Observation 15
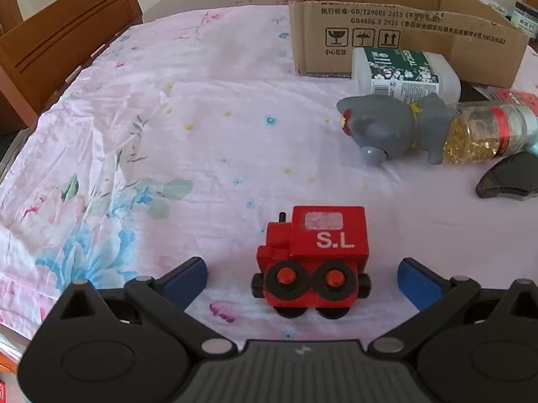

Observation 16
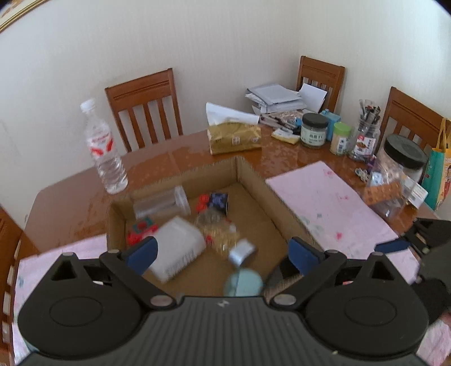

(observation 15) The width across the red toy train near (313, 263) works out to 4.8 cm.
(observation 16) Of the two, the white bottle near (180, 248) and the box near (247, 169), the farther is the box.
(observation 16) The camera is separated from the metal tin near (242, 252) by 25.0 cm.
